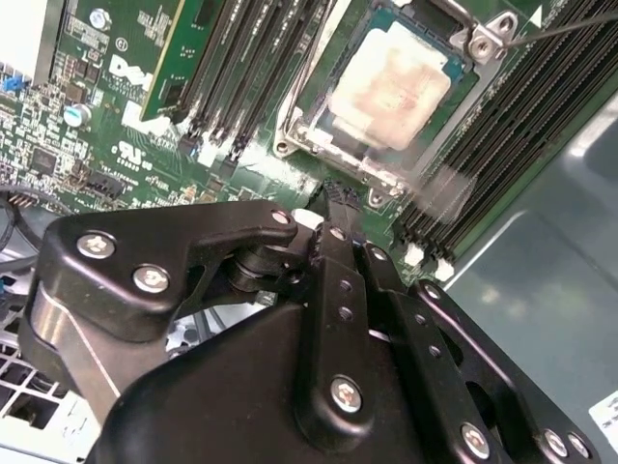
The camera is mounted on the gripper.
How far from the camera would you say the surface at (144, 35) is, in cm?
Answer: 16.2 centimeters.
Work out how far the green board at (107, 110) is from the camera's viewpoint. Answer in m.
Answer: 0.179 meters.
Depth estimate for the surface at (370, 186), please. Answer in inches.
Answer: 7.5 inches.
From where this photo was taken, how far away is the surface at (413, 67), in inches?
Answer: 6.3 inches.
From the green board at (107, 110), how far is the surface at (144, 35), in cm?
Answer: 4.0 centimeters.
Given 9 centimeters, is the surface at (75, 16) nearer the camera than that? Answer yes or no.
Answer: No.
